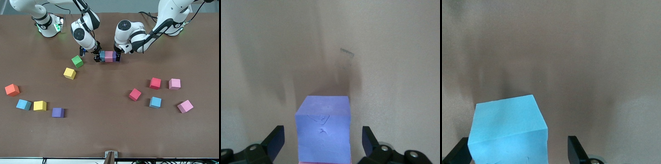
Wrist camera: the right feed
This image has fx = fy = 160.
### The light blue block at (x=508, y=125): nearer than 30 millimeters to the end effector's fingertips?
No

